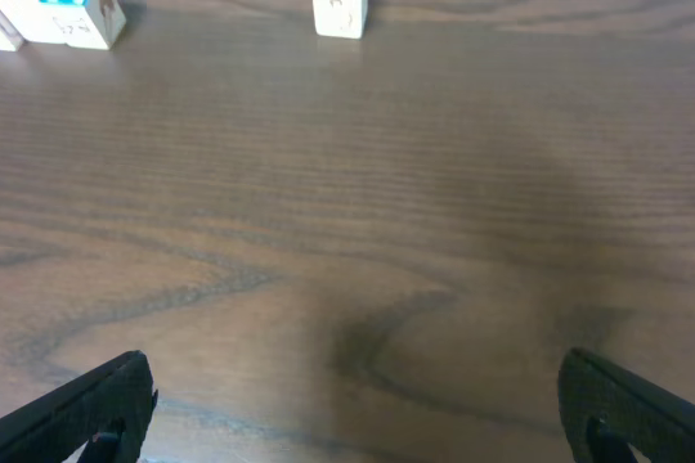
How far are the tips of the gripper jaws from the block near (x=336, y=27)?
approximately 9in
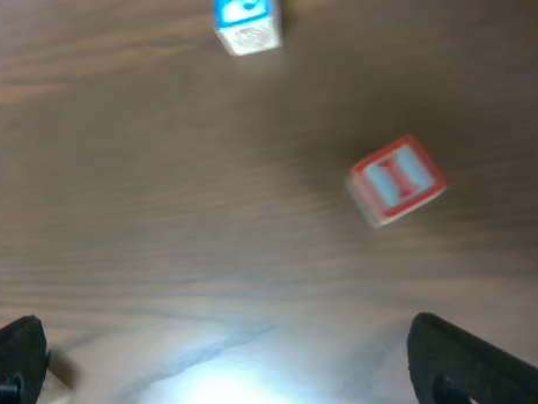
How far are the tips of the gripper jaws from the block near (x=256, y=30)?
approximately 7in
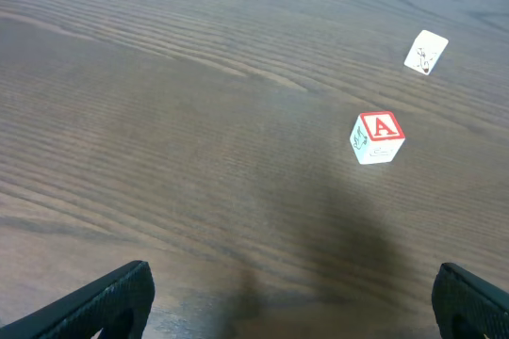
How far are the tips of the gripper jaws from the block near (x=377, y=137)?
approximately 6in
